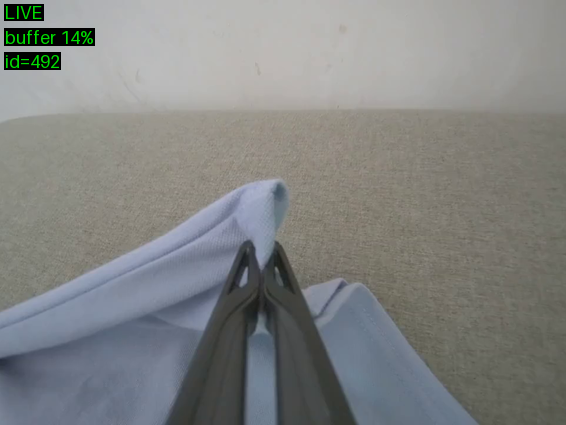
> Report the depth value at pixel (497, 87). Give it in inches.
15.4 in
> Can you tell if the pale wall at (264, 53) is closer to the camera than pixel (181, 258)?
Nope
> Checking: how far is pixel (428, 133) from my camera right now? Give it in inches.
11.2 in
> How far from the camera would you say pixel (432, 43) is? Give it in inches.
14.4 in
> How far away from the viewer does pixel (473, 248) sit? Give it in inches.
7.9 in
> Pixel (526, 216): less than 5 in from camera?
Nope
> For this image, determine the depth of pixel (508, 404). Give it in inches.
5.8 in
